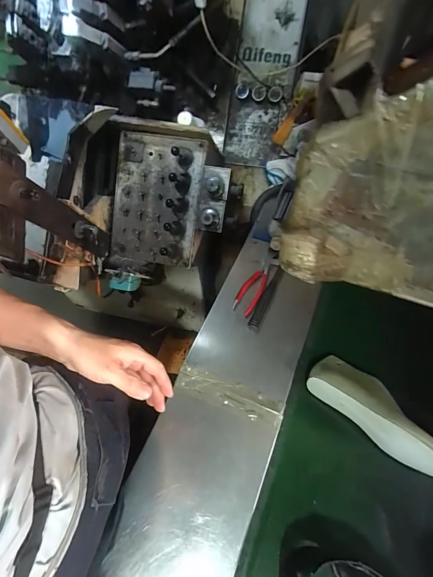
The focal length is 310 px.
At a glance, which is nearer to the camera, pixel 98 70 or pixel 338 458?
pixel 338 458

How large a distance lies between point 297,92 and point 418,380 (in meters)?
1.071

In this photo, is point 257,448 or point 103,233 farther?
point 103,233

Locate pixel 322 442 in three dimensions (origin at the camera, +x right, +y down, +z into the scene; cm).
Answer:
(20.4, 29.7, 59.1)

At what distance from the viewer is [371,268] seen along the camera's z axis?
29.1 centimetres

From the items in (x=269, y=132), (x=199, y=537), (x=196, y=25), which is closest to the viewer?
(x=199, y=537)

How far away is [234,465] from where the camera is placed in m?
0.546

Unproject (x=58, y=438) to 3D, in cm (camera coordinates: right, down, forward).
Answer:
(-17.2, 16.4, 33.5)

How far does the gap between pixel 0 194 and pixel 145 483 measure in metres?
0.555

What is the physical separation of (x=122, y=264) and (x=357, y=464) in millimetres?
742

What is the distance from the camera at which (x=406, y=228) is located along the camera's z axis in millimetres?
238

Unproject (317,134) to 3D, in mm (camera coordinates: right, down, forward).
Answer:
(69, -105, 209)

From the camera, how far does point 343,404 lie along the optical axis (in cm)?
58.0

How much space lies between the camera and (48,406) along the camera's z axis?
0.360m

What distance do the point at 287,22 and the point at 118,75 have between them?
0.614m

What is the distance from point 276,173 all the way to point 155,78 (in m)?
0.400

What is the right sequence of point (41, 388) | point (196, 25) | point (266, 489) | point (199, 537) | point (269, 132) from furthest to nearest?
point (269, 132) > point (196, 25) > point (266, 489) > point (199, 537) > point (41, 388)

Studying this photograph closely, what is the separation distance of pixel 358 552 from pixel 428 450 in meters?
0.201

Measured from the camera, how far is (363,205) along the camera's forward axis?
0.781 feet

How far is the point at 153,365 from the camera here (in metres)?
0.411

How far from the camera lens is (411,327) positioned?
31.34 inches

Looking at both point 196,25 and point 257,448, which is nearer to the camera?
point 257,448

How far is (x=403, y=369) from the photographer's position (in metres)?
0.812
